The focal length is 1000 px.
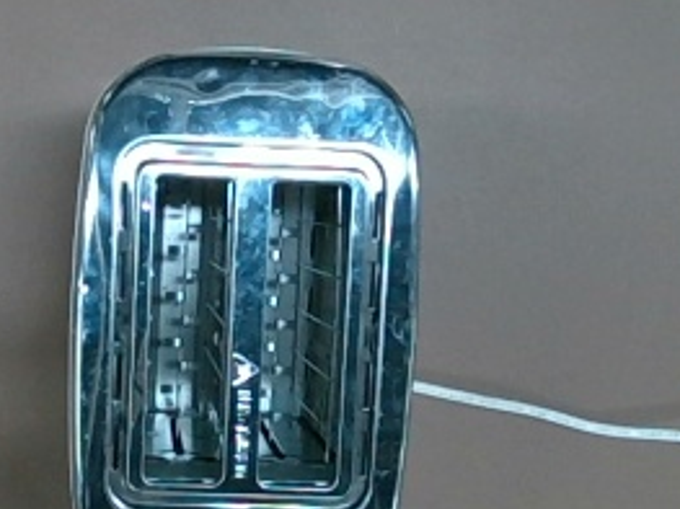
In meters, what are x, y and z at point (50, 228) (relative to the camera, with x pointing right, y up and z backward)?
(-0.179, 0.016, -0.602)

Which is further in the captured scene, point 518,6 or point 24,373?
point 518,6

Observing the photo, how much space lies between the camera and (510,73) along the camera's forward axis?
654 mm

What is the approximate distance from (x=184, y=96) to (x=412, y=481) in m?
0.327

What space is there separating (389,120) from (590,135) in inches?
9.84

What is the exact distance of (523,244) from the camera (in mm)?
661

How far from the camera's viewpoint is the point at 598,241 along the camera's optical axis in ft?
2.200

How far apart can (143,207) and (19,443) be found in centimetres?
24.6

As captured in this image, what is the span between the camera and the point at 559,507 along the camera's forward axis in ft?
2.214

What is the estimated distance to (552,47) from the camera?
658 mm

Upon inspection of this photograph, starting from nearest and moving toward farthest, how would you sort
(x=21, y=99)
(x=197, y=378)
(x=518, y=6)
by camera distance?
(x=197, y=378)
(x=21, y=99)
(x=518, y=6)

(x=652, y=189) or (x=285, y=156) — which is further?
(x=652, y=189)

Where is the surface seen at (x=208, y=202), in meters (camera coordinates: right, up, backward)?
(-0.064, 0.025, -0.478)

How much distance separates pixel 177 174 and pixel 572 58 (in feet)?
1.057

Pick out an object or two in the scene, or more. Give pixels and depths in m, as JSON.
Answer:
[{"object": "toaster", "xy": [249, 324], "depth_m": 0.447}]

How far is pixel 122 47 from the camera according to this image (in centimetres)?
60.5

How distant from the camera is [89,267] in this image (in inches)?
17.06

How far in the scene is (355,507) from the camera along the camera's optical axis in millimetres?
462
